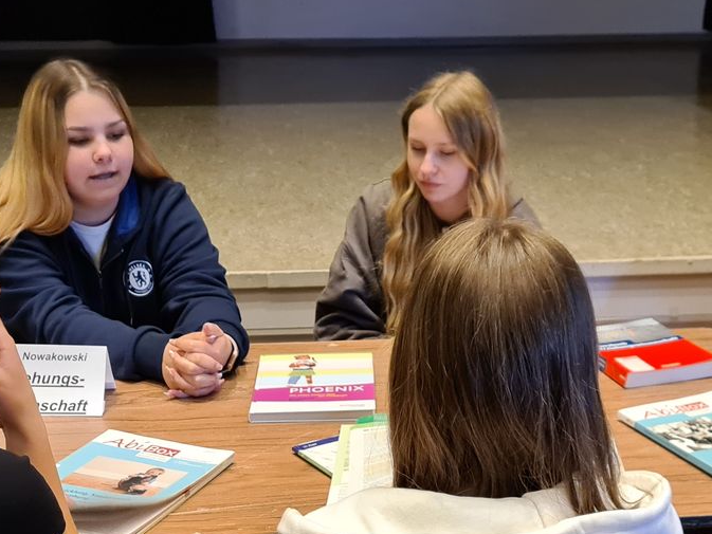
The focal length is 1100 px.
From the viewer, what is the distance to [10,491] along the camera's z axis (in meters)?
1.13

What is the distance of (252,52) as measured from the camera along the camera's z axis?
24.8ft

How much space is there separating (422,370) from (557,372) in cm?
13

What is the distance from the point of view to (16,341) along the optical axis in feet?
7.63

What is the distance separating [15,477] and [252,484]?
54 centimetres

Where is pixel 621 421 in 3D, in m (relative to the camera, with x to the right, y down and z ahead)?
(0.45, 0.26, 1.81)

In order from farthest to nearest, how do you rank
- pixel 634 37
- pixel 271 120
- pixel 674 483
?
pixel 634 37 → pixel 271 120 → pixel 674 483

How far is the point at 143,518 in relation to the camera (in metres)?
1.52

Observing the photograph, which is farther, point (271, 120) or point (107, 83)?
point (271, 120)

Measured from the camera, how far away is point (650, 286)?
329cm

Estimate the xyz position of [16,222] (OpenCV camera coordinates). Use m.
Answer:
(-0.68, -0.08, 2.26)

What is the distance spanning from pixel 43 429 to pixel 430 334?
0.63 metres

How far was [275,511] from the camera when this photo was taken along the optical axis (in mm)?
1547

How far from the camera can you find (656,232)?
3.51m

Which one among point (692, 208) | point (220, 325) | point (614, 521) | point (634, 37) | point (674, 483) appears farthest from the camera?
point (634, 37)

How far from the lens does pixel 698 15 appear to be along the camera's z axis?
26.3 feet

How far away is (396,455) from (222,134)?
4106 mm

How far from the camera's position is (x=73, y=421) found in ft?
6.13

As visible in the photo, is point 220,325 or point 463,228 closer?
point 463,228

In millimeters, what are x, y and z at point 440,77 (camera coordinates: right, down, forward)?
(186, -408, 2452)

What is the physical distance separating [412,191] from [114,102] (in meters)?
0.65

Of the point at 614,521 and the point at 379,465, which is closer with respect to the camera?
the point at 614,521

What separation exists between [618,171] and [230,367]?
2.69 metres
